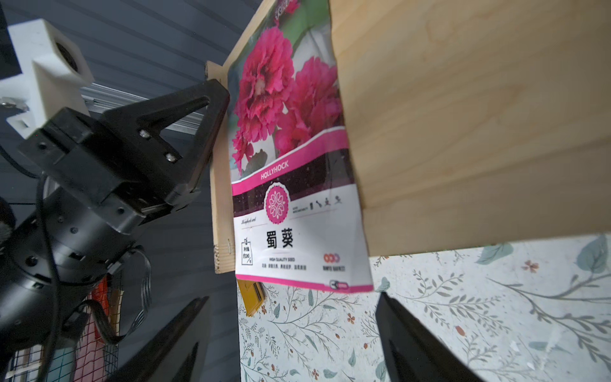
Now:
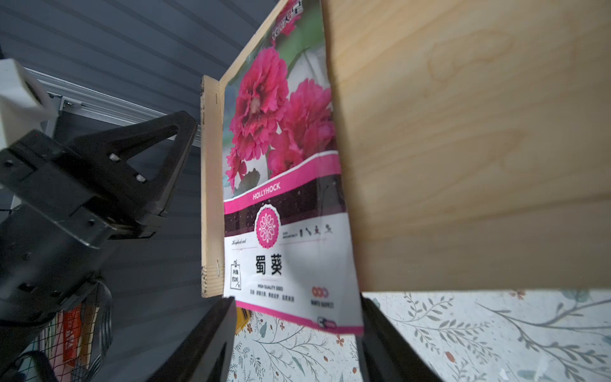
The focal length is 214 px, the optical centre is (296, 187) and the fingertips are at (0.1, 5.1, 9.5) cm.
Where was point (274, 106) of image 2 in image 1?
[280, 86]
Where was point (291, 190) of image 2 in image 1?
[299, 167]
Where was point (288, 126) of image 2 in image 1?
[295, 105]
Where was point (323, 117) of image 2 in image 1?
[330, 94]
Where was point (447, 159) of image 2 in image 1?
[446, 120]
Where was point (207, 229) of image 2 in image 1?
[217, 211]
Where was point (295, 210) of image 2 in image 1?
[304, 186]
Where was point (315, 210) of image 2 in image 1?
[324, 183]
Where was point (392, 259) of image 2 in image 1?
[395, 223]
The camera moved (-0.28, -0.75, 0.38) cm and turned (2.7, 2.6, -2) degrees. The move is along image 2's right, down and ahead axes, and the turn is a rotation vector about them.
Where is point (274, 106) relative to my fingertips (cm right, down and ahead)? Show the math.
In image 1: (280, 86)
Lens distortion: small, but non-square pixels can throw off triangulation
Depth ≈ 13.8 cm
Right of the camera ≈ -1.4 cm
Down from the camera ≈ -4.8 cm
From the fingertips = (right, down, depth) - fingertips = (-1.4, -4.8, 13.8) - (0.1, 5.1, 9.5) = (-1.5, -9.9, 4.3) cm
If I closed now, would that point be between the fingertips? no
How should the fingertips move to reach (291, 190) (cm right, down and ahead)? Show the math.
In image 1: (299, 167)
Lens distortion: small
Corrected for the turn = (299, 167) rotated by (-2.7, -2.6, 2) degrees = (290, 177)
Disparity in y = 177 - 190 = -13 px
Pixels from centre = 177 - 187 = -10 px
Depth = (focal length * move down - pixels from centre * move ahead) / disparity = (214 * (-0.75) - (-10) * 0.38) / (-13) = (-160.5 - (-3.8)) / (-13) = -156.7 / (-13) = 12.1 cm
Right of the camera = (x - centre x) * depth / focal length = (291 - 296) * 12.1 / 214 = -0.3 cm
Down from the camera = (y - centre y) * depth / focal length = (190 - 187) * 12.1 / 214 = 0.2 cm
From the fingertips = (right, down, depth) - fingertips = (-0.3, 0.2, 12.1) - (0.1, 5.1, 9.5) = (-0.4, -4.9, 2.6) cm
If I closed now, would that point be between the fingertips? no
